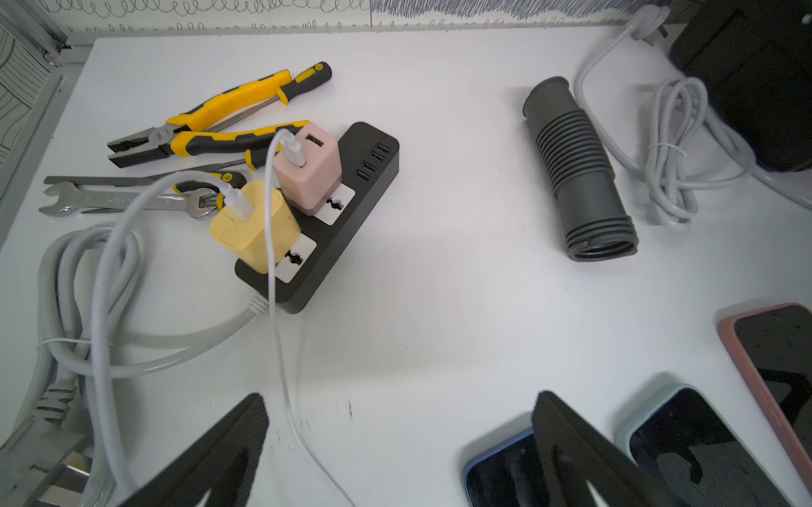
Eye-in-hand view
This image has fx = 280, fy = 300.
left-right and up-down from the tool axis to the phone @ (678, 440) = right: 18cm / down: 10cm
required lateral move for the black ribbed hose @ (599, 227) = right
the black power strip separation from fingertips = 20cm
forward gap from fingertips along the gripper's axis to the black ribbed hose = 14cm
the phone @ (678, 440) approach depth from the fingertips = 5cm
